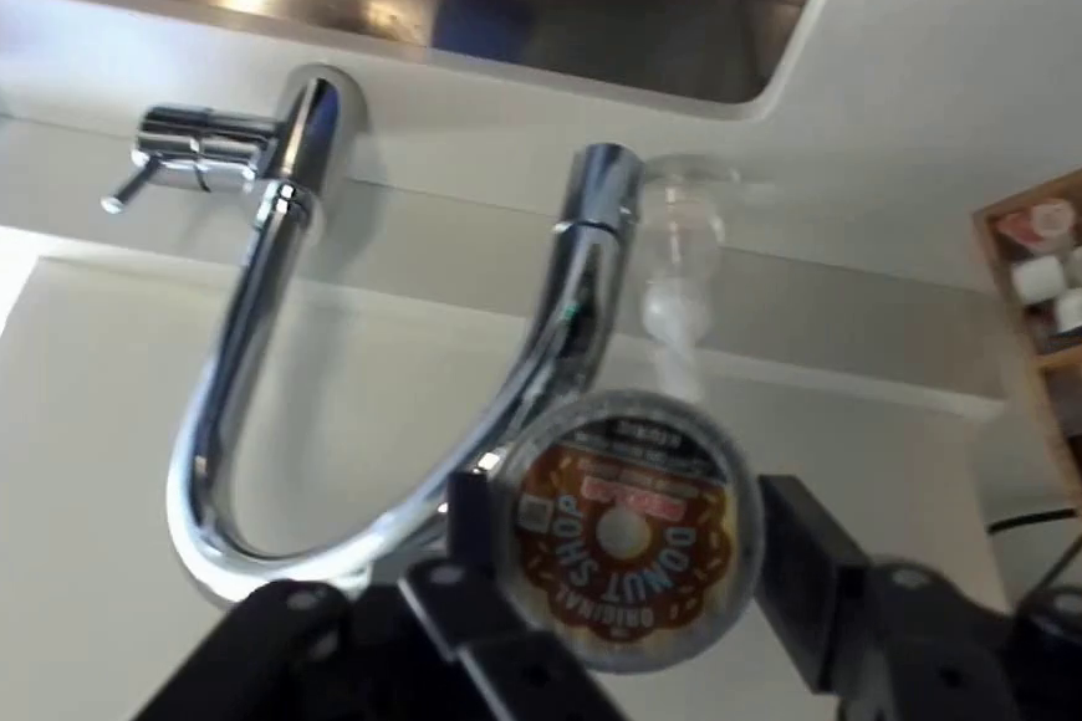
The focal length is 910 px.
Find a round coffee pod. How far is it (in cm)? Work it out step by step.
Position in the image: (626, 484)
Endpoints: (618, 389), (638, 673)
Size in the image = √((638 − 618)² + (673 − 389)²) = 285 px
True size ≈ 5.0 cm
Depth = focal length × true size ÷ size in the image = 910 × 5.0 ÷ 285 = 16.0 cm
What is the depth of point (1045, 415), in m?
0.52
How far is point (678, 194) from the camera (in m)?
0.60
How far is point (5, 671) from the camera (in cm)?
46.8
